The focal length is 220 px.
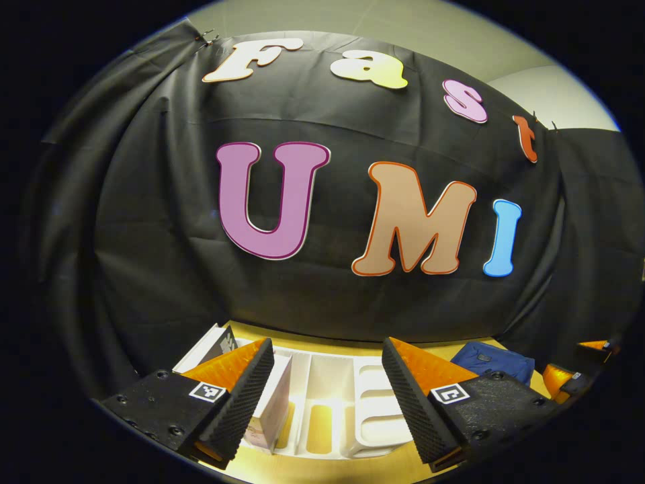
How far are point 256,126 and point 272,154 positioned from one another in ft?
0.342

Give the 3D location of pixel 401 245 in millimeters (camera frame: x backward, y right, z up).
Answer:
(-497, 191, -10)

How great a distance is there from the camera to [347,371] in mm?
339

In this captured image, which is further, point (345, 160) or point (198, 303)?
point (198, 303)

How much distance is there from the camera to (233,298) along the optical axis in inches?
23.52

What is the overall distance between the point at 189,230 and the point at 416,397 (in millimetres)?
629

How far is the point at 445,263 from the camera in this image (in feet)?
1.685

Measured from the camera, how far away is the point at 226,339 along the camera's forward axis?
11.65 inches

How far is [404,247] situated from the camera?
49.8 cm

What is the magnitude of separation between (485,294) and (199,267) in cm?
89.8

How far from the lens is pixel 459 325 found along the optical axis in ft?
1.863

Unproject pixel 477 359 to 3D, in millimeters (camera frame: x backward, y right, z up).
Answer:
(-396, 426, -371)

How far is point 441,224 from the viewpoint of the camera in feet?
1.585

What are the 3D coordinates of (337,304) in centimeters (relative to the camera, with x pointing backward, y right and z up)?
(-57.3, 4.1, -19.8)

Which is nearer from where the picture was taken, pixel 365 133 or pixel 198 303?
pixel 365 133

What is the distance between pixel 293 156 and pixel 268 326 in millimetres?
574

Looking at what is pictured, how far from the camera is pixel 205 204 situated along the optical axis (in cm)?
50.2

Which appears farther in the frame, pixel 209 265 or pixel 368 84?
pixel 209 265

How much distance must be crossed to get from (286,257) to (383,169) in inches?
13.01

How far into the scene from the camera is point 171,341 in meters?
0.521

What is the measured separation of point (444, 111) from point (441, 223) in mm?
381
